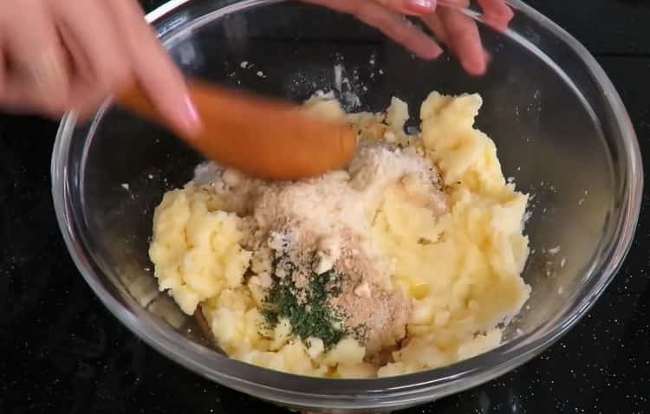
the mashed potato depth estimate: 495mm.
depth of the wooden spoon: 497mm.
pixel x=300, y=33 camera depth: 571mm.
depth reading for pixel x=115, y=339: 537mm.
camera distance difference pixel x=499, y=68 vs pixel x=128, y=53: 113mm.
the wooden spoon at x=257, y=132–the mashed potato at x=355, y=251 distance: 65mm.
